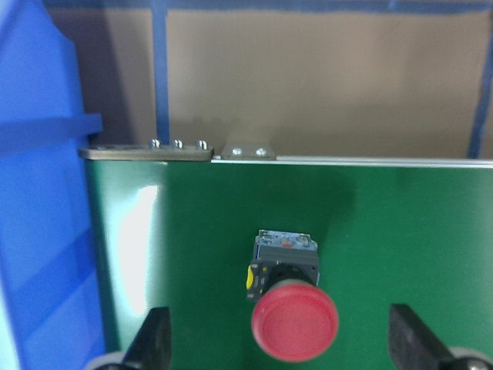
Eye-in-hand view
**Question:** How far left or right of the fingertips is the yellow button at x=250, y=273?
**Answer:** Left by 12 millimetres.

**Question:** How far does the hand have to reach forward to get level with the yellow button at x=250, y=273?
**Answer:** About 46 millimetres.

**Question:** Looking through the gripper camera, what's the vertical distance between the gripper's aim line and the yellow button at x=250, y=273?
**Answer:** Up by 2 millimetres.

